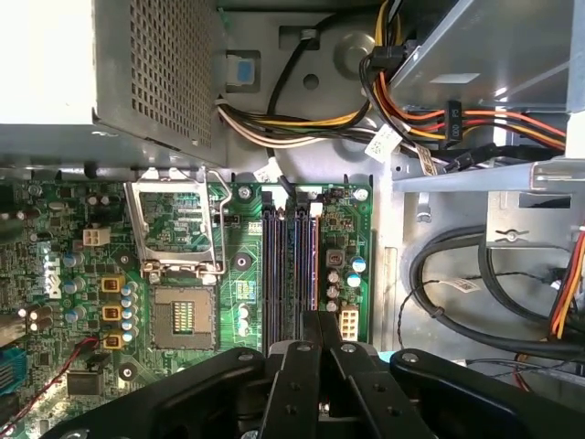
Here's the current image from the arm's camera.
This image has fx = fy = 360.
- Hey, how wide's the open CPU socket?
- 4.1 centimeters
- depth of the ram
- 21.7 centimeters
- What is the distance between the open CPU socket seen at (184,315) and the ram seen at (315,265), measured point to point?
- 9.1 centimeters
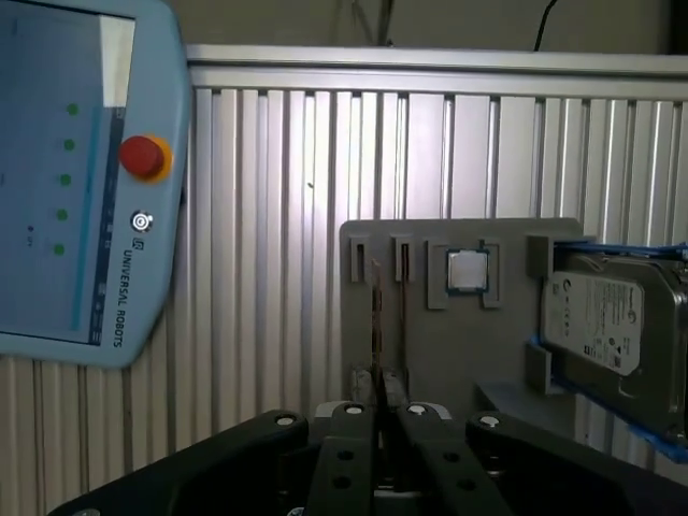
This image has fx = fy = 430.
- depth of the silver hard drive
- 27.6 centimeters
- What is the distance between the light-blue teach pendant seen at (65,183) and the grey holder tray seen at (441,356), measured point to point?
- 34.1 centimeters
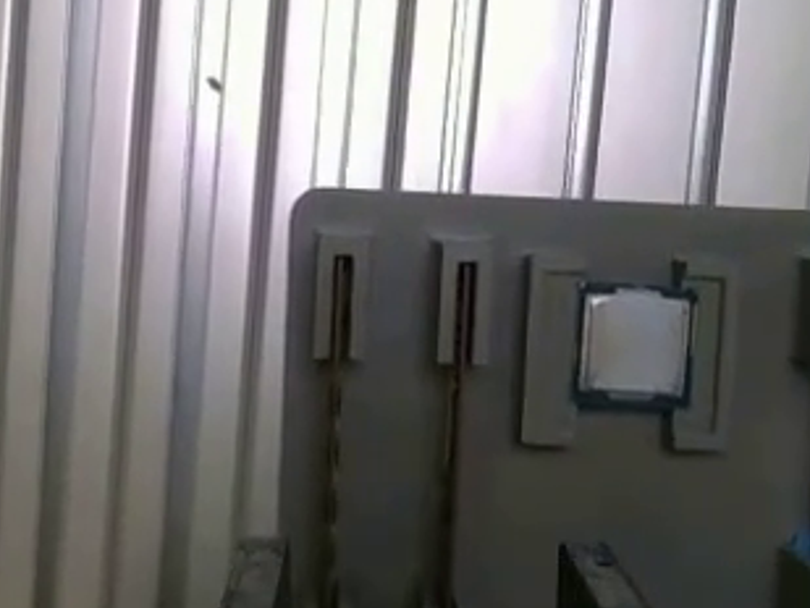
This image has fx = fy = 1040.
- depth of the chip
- 31.2 centimeters
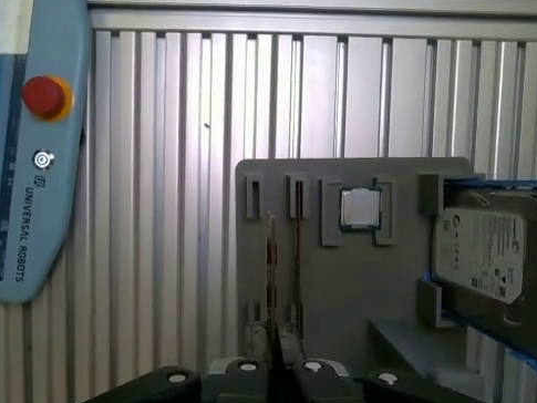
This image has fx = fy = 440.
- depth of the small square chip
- 37.2 centimeters
